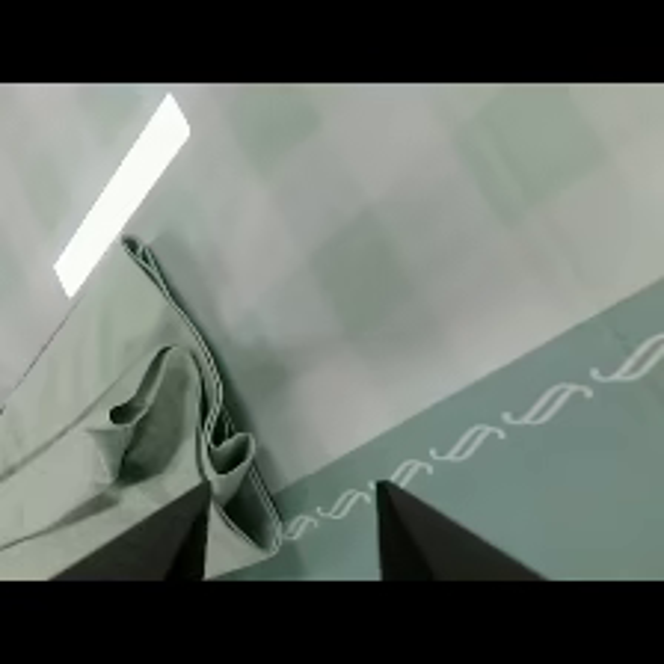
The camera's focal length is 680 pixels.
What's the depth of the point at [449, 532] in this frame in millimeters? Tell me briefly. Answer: Approximately 156 mm.
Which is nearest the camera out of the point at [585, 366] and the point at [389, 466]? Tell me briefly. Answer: Should be the point at [585, 366].
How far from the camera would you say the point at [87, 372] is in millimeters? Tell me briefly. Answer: Approximately 432 mm.
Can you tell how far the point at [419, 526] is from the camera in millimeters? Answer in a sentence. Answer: It's about 159 mm away.
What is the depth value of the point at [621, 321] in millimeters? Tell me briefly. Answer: Somewhere near 235 mm.
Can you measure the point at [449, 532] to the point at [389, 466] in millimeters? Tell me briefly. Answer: ~150 mm
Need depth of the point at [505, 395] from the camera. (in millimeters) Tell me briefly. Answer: Maybe 265 mm.
